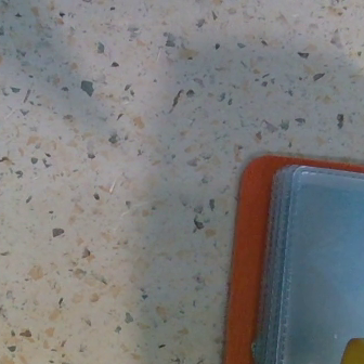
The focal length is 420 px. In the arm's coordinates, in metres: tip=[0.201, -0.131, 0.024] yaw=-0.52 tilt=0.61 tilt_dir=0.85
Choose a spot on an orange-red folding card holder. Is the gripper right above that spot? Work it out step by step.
Orange-red folding card holder: at (238, 303)
Spot straight below the gripper: (122, 345)
Offset right in the picture ≈ 0.030 m
Offset up in the picture ≈ 0.009 m
Picture right, in the arm's axes = (cos(yaw), sin(yaw)) = (cos(-0.52), sin(-0.52)) = (0.868, -0.497)
Picture up, in the arm's axes = (-sin(yaw), cos(yaw)) = (0.497, 0.868)
Move = offset right × picture right + offset up × picture up = 0.030 × (0.868, -0.497) + 0.009 × (0.497, 0.868) = (0.031, -0.007) m
Goal = tip + move = (0.201, -0.131) + (0.031, -0.007) = (0.232, -0.138) m
Length of the move = √(0.031² + (-0.007)²) = 0.032 m
Lined up (within 0.02 m)? 0.032 ≥ 0.02, so no
